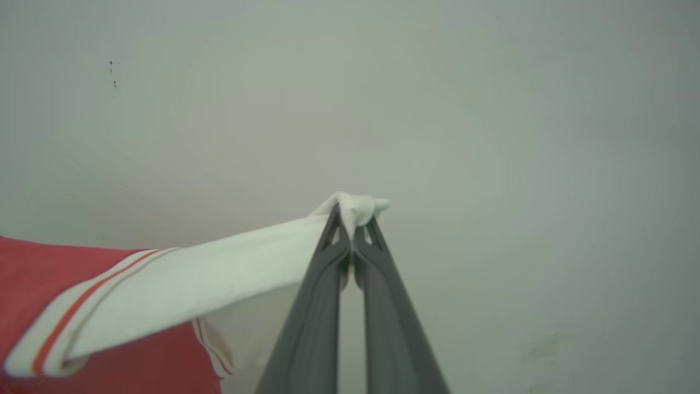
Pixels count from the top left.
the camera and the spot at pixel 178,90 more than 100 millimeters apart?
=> yes
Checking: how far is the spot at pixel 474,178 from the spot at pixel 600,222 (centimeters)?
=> 19.3 centimeters
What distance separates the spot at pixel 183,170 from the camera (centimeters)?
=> 37.1 centimeters
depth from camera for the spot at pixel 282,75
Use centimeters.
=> 33.0 centimeters
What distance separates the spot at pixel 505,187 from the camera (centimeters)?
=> 35.2 centimeters
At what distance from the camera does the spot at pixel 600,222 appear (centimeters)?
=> 35.6 centimeters
